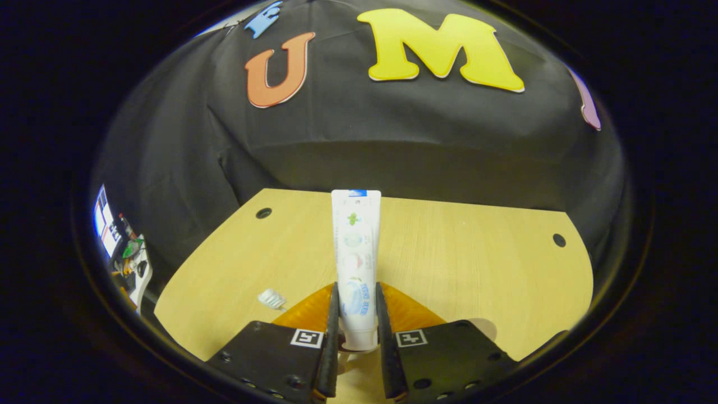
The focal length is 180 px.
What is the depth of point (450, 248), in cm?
30.7
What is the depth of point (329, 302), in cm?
10.6
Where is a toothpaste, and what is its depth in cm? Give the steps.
Pixel: (356, 264)
Opposite edges: (336, 271), (376, 271)
Apparent size = 376 - 336 = 40 px
Actual size ≈ 2.7 cm
Distance from the camera = focal length · actual size / apparent size = 180 · 2.7 / 40 = 12.2 cm
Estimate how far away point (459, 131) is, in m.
0.318
